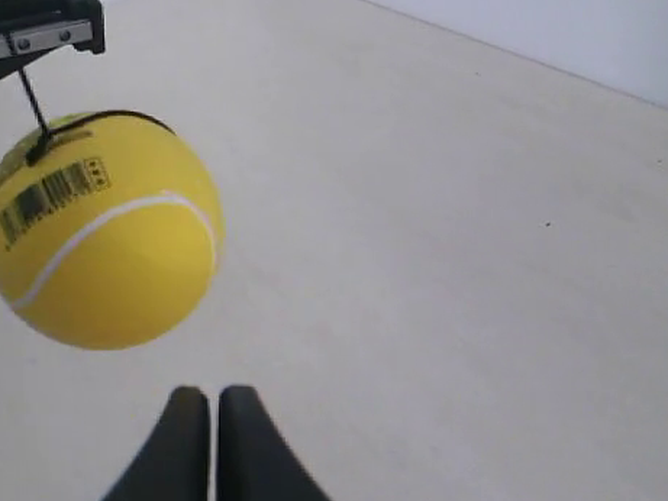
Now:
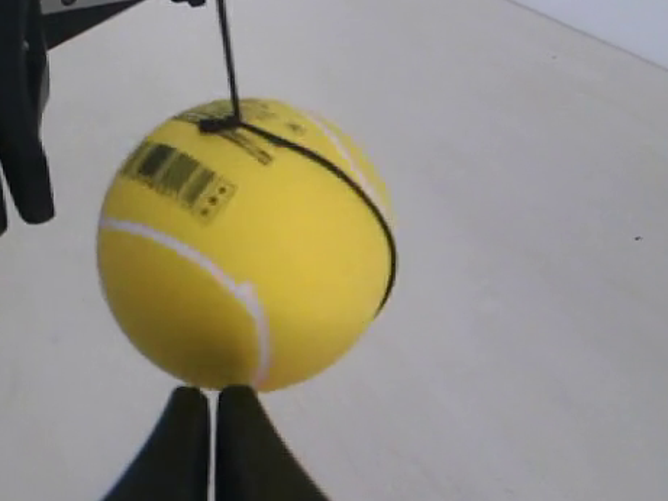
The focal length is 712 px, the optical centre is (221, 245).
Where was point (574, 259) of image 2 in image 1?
[494, 248]
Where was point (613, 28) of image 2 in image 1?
[528, 43]
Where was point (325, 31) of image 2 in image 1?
[272, 67]
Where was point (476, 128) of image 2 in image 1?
[408, 142]
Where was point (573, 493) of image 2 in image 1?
[492, 444]
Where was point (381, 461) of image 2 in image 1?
[326, 434]
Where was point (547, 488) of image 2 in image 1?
[469, 443]
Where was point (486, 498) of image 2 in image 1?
[417, 456]
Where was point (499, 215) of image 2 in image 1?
[428, 215]
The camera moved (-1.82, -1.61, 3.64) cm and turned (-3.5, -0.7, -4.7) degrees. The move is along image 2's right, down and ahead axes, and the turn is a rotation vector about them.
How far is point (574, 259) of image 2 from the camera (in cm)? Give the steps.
In image 1: (494, 248)
Lens distortion: small
Without the rotation = (494, 248) rotated by (3.5, 0.7, 4.7) degrees = (505, 227)
Shift in x = 505 - 574 = -69 px
Pixels from centre = 505 - 221 = 284 px
Depth = (focal length · move right - pixels from centre · move ahead) / shift = (712 · (-1.82) - 284 · 3.64) / (-69) = (-1295.84 - 1033.76) / (-69) = -2329.6 / (-69) = 33.8 cm
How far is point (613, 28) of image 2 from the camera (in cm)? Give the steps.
In image 1: (528, 43)
Lens distortion: small
Without the rotation = (528, 43) rotated by (3.5, 0.7, 4.7) degrees = (562, 21)
Shift in x = 562 - 613 = -51 px
Pixels from centre = 562 - 221 = 341 px
Depth = (focal length · move right - pixels from centre · move ahead) / shift = (712 · (-1.82) - 341 · 3.64) / (-51) = (-1295.84 - 1241.24) / (-51) = -2537.08 / (-51) = 49.7 cm
